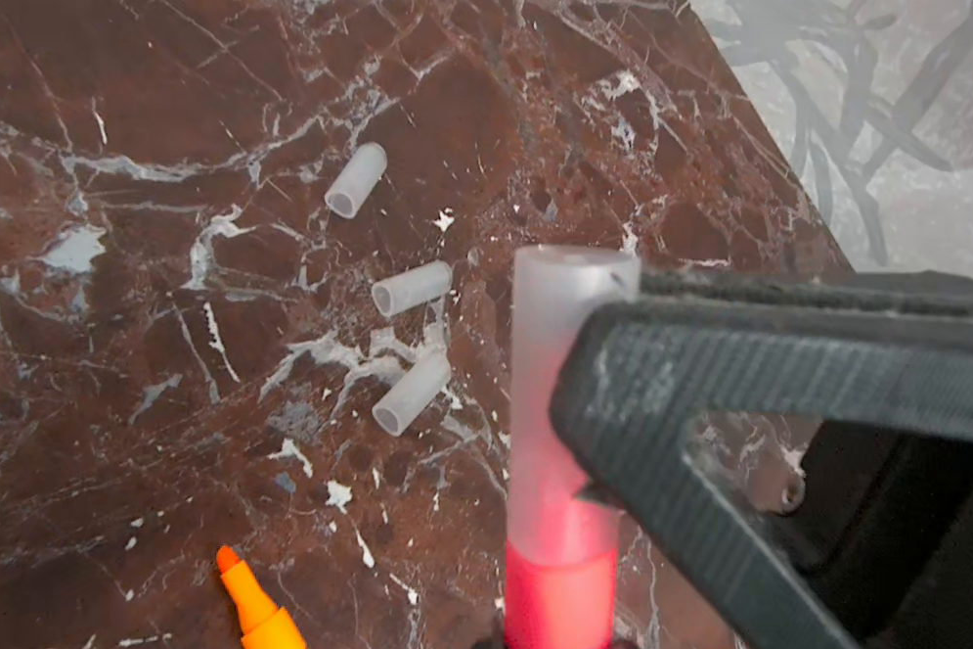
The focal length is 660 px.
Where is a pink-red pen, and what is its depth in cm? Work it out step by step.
Position in the image: (559, 612)
Edge pixels: (506, 568), (616, 572)
Apparent span = sqrt((616 - 506)^2 + (572 - 568)^2) = 110 px
Physical span: about 1.4 cm
Distance = focal length * physical span / apparent span = 660 * 1.4 / 110 = 8.4 cm
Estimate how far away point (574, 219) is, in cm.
40.6
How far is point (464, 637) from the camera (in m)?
0.258
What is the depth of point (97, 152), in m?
0.252
